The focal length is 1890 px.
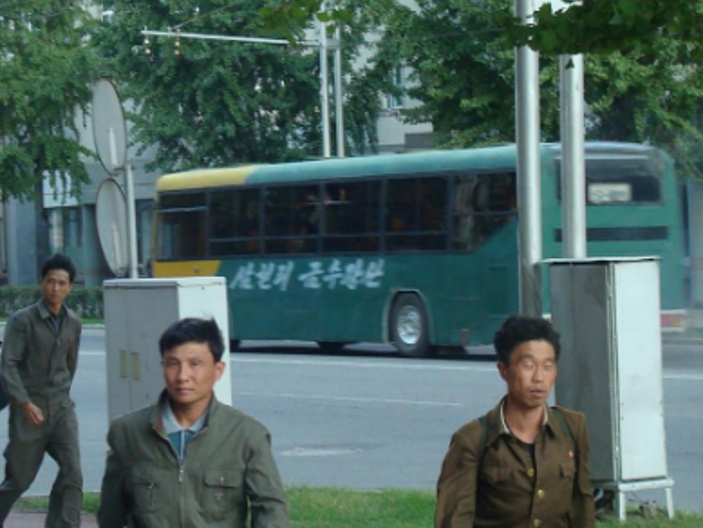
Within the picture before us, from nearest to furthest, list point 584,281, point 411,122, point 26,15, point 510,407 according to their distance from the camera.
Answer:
point 510,407 < point 584,281 < point 411,122 < point 26,15

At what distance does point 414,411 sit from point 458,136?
52.3 feet

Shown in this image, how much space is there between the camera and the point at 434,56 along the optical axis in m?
35.5

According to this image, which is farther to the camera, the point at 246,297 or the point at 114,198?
the point at 246,297

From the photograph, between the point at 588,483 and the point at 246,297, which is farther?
the point at 246,297

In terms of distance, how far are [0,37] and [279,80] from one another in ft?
33.0

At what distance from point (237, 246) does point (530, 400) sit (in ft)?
85.8

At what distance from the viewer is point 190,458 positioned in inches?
209

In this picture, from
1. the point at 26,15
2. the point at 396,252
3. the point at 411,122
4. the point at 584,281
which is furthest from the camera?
the point at 26,15

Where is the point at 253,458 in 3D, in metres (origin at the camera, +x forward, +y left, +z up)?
(5.39, 0.28, -0.55)

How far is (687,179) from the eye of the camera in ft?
127

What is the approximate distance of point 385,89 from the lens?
41.2m

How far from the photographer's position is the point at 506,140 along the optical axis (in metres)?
36.1

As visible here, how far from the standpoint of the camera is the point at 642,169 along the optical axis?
27250mm

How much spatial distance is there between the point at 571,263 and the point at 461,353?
58.8ft

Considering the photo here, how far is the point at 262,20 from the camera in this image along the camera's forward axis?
6710 millimetres

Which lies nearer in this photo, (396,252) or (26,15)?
(396,252)

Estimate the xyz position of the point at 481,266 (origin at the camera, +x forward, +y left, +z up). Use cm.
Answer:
(2725, -187, -4)

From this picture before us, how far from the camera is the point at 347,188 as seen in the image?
2936 cm

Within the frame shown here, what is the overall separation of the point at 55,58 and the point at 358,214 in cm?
2118

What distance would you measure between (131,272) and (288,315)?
18108 mm

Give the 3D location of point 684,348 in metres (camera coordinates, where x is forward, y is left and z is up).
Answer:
(28.42, -4.95, -1.25)

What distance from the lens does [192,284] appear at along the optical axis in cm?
1153
